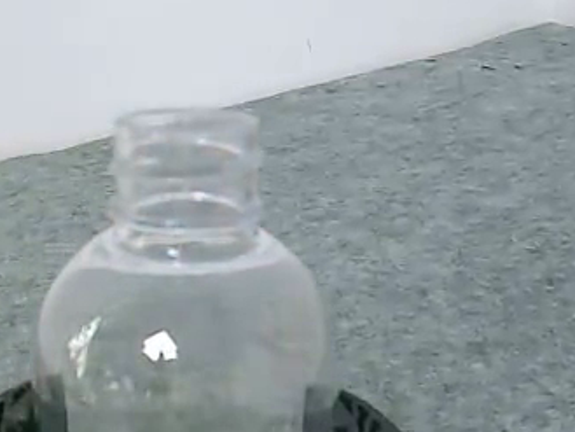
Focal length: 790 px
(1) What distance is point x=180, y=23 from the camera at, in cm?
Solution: 47.6 centimetres.
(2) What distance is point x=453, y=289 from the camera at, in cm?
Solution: 35.2 centimetres.
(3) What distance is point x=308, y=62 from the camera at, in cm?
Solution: 52.8 centimetres.
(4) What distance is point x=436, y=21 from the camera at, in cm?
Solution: 55.8 centimetres.
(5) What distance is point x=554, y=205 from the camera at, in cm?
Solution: 40.2 centimetres.
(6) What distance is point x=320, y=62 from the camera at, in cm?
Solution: 53.2 centimetres.
